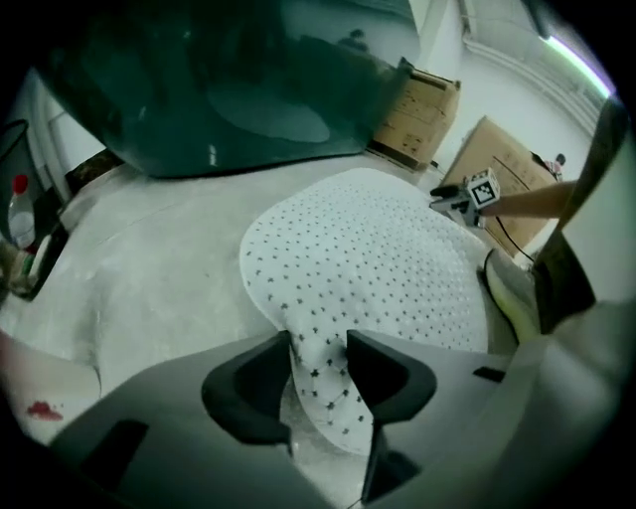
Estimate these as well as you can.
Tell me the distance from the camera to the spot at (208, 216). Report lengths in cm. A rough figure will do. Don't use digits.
Eighteen centimetres

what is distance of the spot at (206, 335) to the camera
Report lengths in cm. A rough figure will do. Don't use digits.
Ten centimetres

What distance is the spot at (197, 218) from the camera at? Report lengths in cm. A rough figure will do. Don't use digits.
Eighteen centimetres

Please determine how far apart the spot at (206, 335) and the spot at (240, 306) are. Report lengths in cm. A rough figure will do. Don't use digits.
Four centimetres

